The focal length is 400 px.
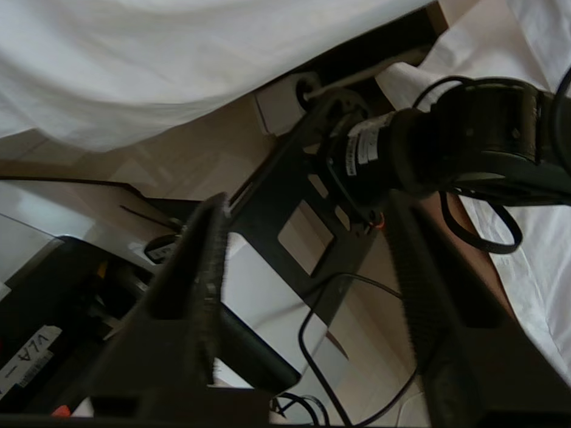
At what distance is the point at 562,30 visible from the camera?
462 mm

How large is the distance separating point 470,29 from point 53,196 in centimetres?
52.5

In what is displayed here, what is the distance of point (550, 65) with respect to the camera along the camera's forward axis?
482 mm

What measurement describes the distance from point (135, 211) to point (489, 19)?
49.7 cm

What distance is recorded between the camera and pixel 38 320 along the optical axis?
0.370 metres

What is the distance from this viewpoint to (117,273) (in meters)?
0.422

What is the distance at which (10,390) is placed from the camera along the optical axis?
34.7cm

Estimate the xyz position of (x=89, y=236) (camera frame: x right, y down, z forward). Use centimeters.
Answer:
(-22.0, 2.5, 43.9)

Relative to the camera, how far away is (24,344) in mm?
360

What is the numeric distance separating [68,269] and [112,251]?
48 millimetres

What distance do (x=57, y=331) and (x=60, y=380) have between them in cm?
4.9

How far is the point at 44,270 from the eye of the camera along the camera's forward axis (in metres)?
0.384

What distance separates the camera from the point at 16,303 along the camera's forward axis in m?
0.366

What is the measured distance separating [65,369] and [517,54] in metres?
0.619

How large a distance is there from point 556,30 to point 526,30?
3.0 cm

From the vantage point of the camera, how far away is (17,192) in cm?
39.9

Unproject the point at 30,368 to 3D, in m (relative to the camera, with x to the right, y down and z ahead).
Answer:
(-0.238, 0.144, 0.359)

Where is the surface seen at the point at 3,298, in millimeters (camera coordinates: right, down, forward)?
(-267, 80, 365)
